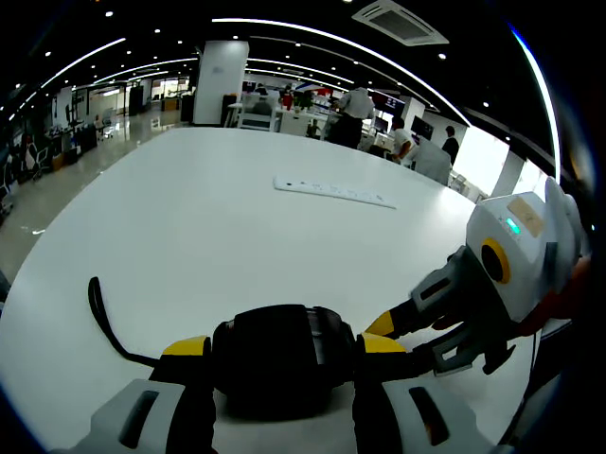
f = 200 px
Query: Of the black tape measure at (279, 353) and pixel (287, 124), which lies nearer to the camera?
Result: the black tape measure at (279, 353)
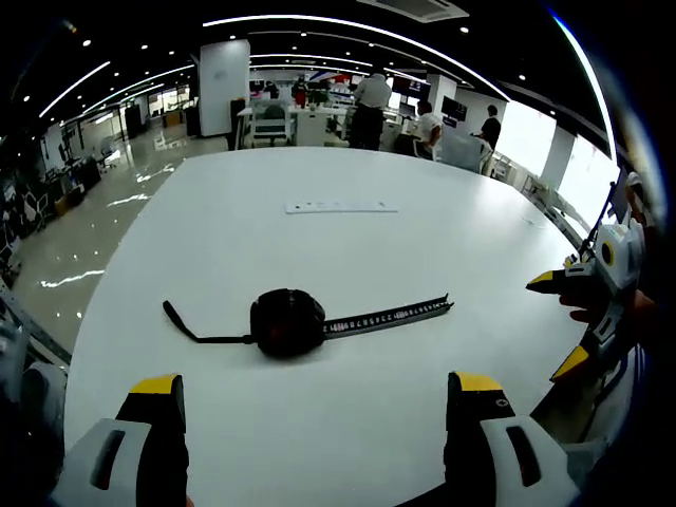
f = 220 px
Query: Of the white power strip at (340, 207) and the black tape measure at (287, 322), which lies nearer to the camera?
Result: the black tape measure
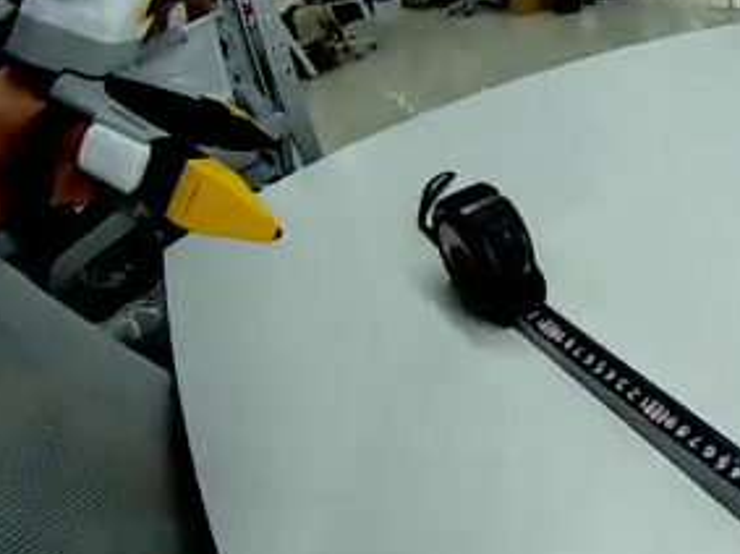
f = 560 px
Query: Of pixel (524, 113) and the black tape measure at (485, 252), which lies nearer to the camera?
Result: the black tape measure at (485, 252)
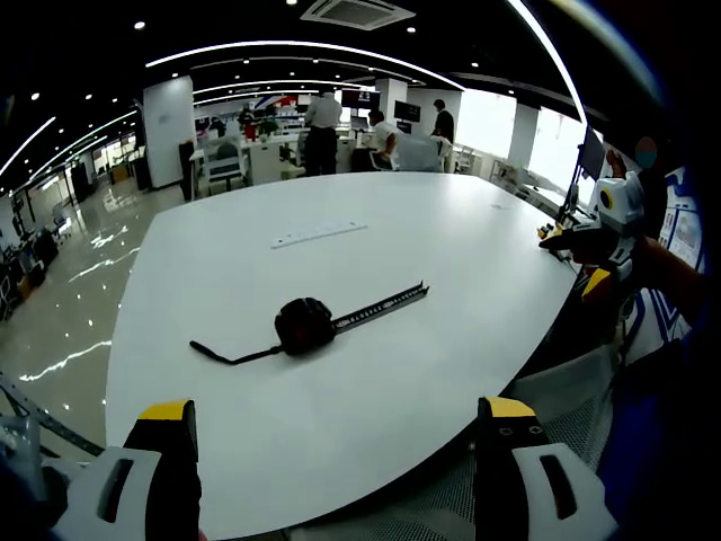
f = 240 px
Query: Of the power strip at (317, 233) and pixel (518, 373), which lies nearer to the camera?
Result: pixel (518, 373)
